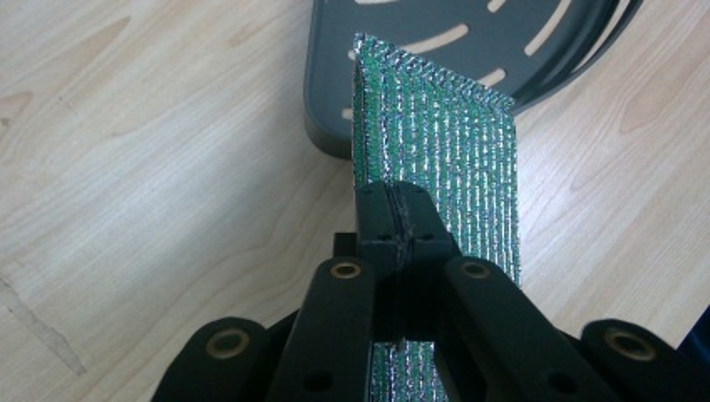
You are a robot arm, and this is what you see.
how far away is the dark grey quarter-round slotted rack at pixel column 469, row 41 from the camera in this shot
(in cm) Roughly is fine.
=> 25 centimetres.
What distance is the surface at column 524, row 273 from the camera at in cm? Roughly is fine.
=> 24 centimetres.
